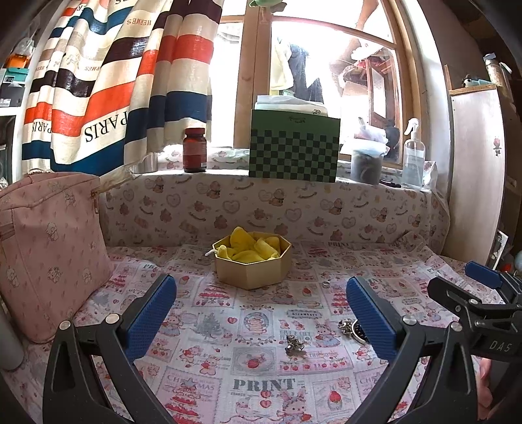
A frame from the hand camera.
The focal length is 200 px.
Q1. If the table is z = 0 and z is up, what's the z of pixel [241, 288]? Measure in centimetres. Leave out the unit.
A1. 0.0

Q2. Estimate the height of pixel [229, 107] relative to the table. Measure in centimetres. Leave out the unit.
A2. 33.5

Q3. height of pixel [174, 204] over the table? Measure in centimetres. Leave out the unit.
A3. 7.7

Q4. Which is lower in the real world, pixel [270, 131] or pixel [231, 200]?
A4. pixel [231, 200]

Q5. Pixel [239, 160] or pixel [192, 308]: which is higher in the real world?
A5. pixel [239, 160]

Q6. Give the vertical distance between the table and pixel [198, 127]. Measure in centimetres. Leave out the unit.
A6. 25.1

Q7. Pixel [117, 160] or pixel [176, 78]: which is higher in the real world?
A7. pixel [176, 78]

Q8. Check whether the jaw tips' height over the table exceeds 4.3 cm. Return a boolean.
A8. true

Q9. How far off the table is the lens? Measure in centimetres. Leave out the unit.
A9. 17.7

